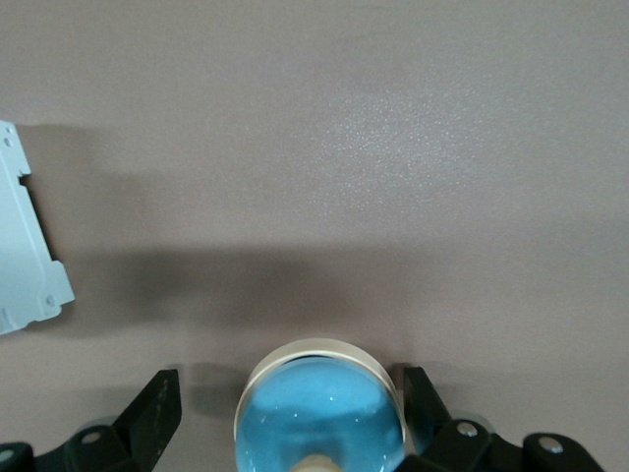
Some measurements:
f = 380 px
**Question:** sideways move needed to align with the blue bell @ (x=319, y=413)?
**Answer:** 0.5 inches right

